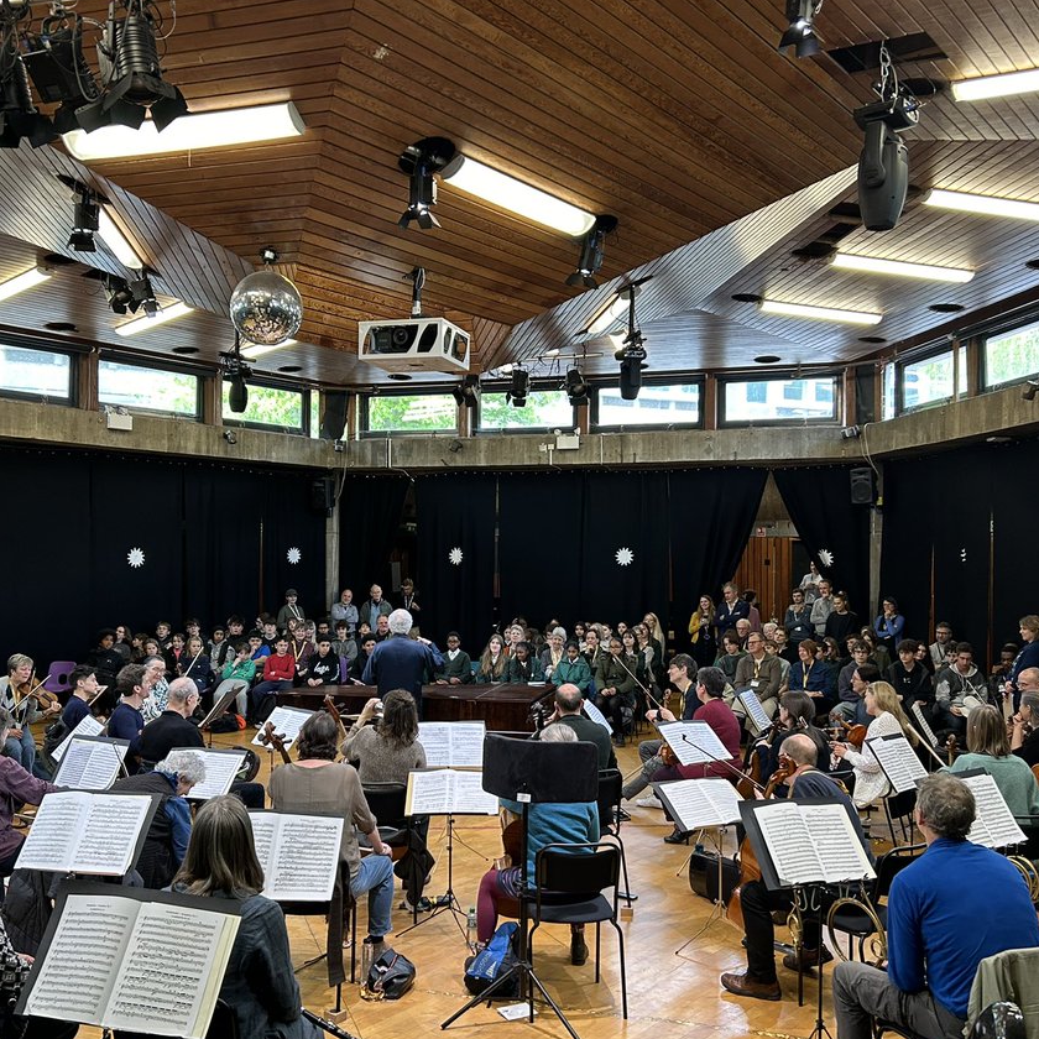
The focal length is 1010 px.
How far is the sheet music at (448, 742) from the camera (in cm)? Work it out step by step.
Edge pixels: (419, 738), (484, 738)
Physical size ≈ 38.9 cm
Apparent size = 484 - 419 = 65 px
Distance from the camera = focal length × physical size / apparent size = 1010 × 38.9 / 65 = 604.4 cm
